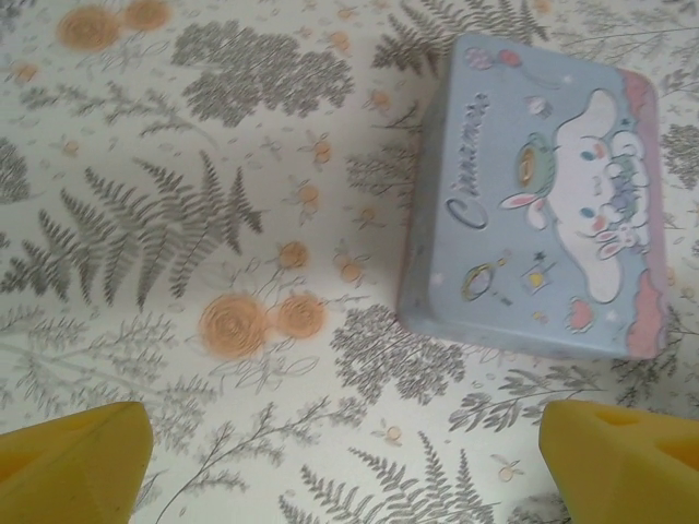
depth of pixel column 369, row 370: 263mm.
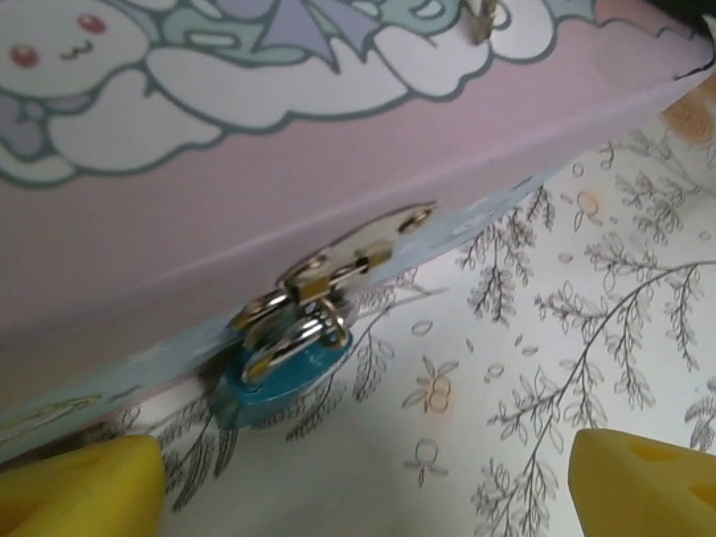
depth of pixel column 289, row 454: 109mm.
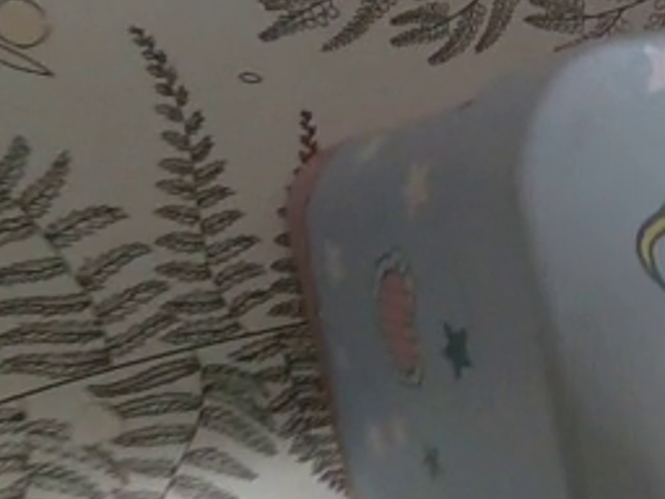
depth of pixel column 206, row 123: 158mm.
